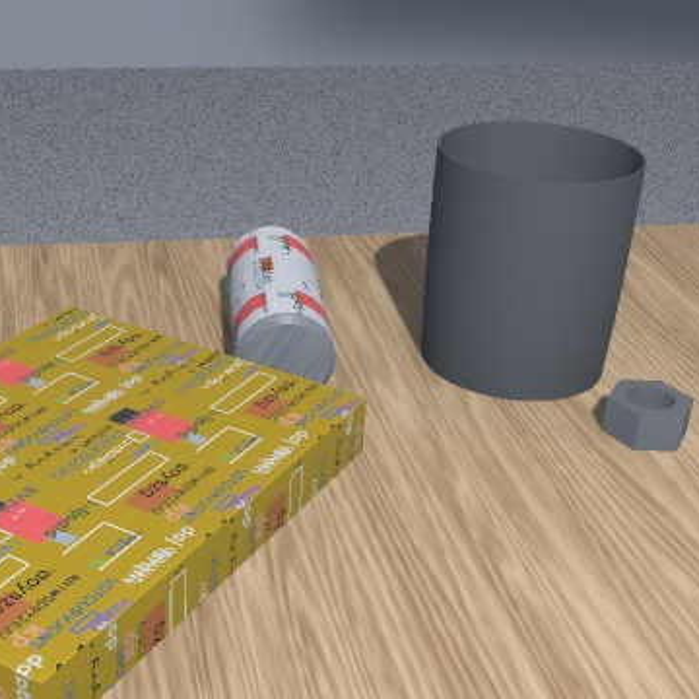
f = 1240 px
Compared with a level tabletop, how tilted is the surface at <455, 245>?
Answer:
Roughly 89°
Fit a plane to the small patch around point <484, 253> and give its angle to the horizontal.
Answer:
Roughly 89°
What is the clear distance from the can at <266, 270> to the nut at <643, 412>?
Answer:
Roughly 141 mm
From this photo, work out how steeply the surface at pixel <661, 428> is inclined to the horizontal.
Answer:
Roughly 90°
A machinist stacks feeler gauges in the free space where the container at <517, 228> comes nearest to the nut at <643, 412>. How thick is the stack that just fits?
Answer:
Roughly 23 mm
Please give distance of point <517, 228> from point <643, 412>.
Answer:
Roughly 112 mm
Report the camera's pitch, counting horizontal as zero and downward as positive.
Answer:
Roughly 26°
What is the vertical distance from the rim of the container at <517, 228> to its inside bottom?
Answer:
Roughly 122 mm
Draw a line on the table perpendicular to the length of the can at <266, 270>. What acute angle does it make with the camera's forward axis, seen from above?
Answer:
Roughly 83°
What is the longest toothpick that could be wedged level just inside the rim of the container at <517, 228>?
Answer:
Roughly 107 mm
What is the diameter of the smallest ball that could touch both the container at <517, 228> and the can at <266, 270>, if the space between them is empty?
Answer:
Roughly 57 mm
